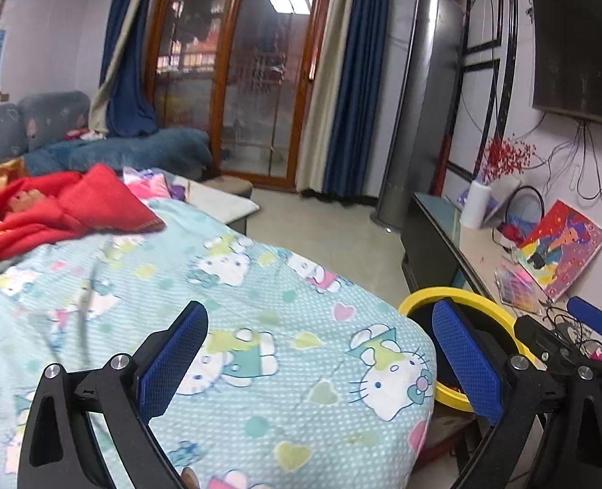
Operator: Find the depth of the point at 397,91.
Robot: Roughly 184 centimetres from the viewpoint.
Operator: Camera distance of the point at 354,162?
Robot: Close to 207 centimetres.
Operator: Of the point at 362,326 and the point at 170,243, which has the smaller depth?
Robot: the point at 362,326
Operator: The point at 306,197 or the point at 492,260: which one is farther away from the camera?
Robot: It's the point at 306,197.
